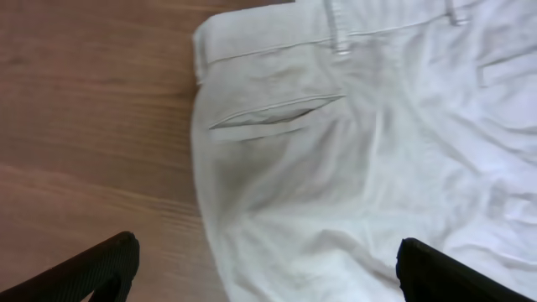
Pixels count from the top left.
[request] How far forward along the approach axis does the pocket at 277,113 sit relative to the gripper's fingertips (cm)? Number only.
[reply] 20.2
[request] For alignment with the pocket at 277,113, what lateral step should the arm take (cm)? Number only. Use signs: + is right.
[reply] 0.8
